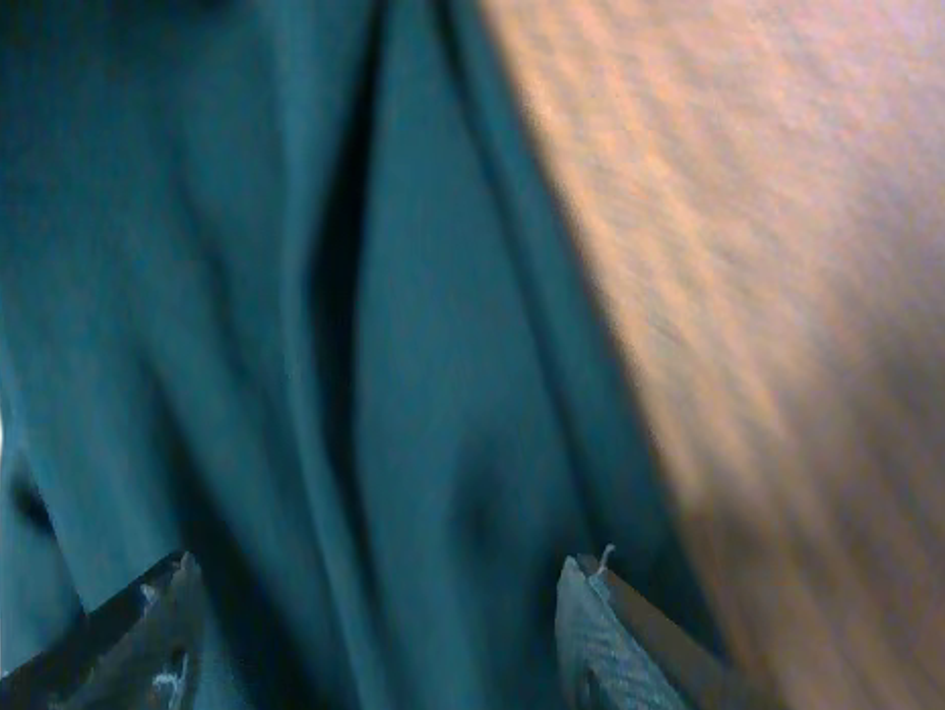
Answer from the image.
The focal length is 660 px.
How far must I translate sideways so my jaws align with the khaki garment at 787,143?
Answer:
right 108 millimeters
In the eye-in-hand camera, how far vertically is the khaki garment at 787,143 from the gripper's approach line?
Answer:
up 52 millimeters
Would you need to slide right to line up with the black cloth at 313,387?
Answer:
no
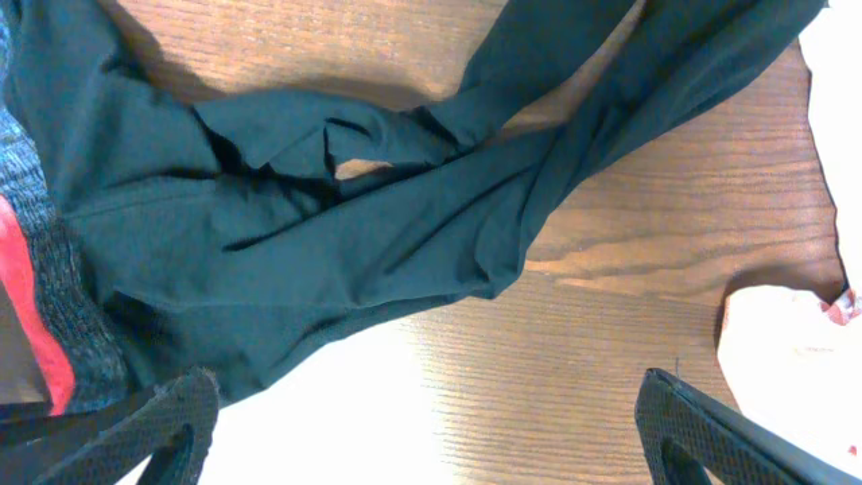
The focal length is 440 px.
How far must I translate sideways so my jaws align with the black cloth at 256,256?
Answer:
left 112 millimeters
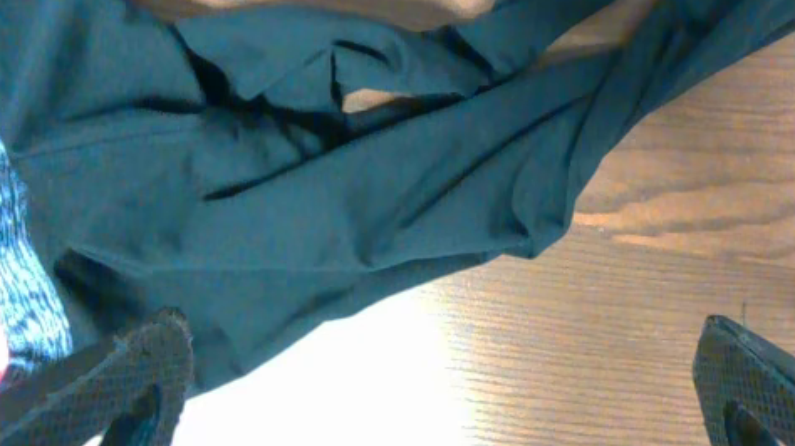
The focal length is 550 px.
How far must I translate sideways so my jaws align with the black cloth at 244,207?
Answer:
left 105 millimeters
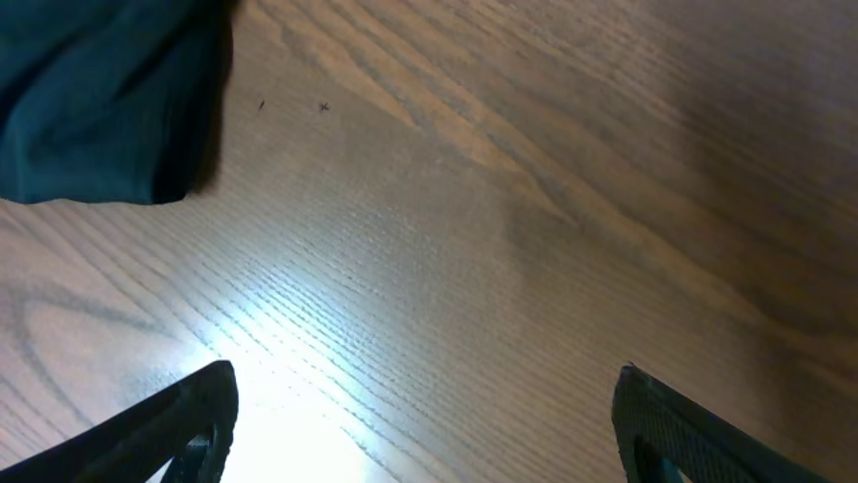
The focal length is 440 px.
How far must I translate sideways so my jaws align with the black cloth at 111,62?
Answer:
left 188 millimeters
